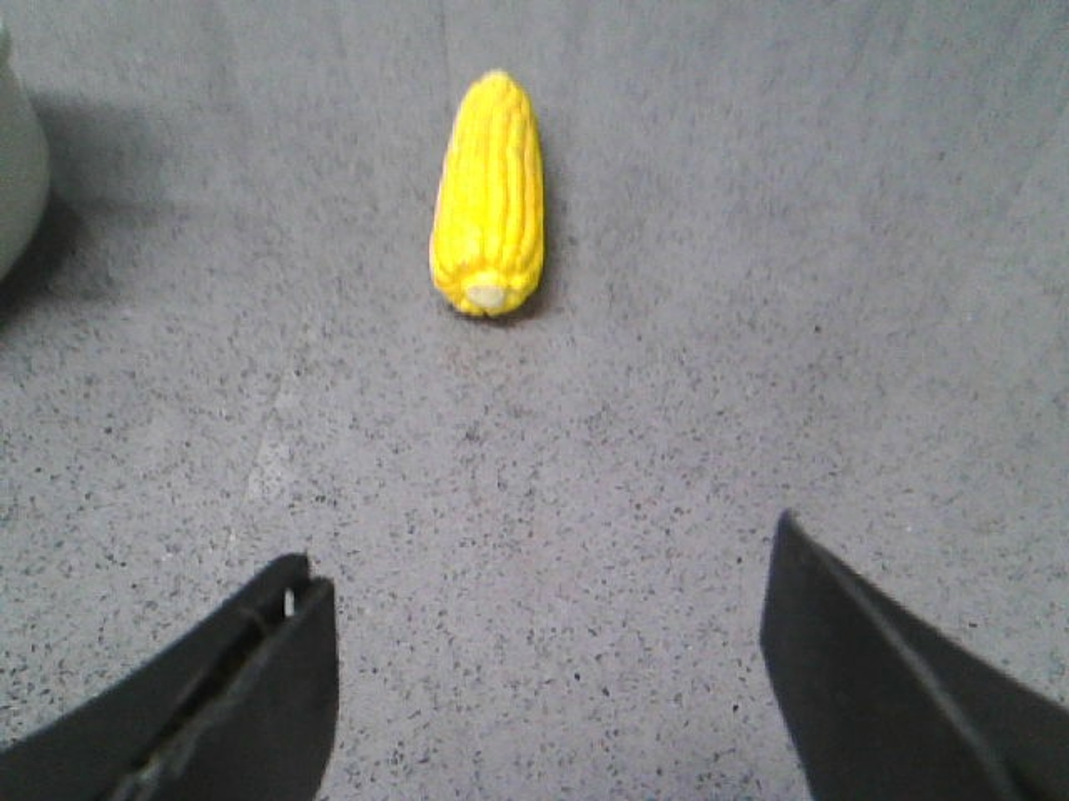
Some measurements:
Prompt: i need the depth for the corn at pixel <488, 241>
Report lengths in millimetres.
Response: The camera is 354 mm from the corn at pixel <488, 241>.

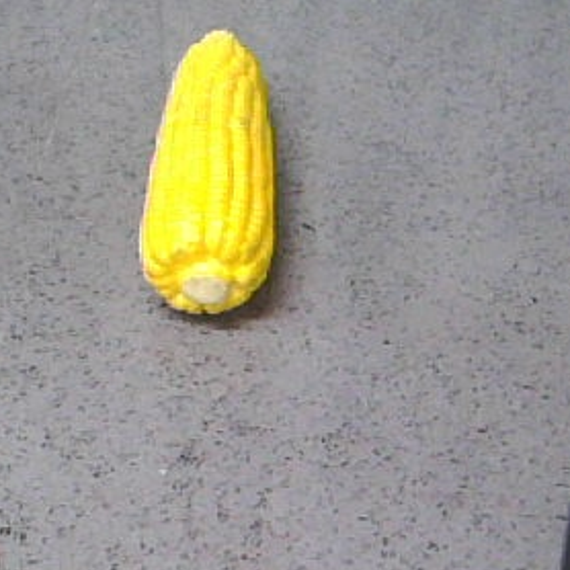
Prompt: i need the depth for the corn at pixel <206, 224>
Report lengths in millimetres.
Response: The camera is 371 mm from the corn at pixel <206, 224>.

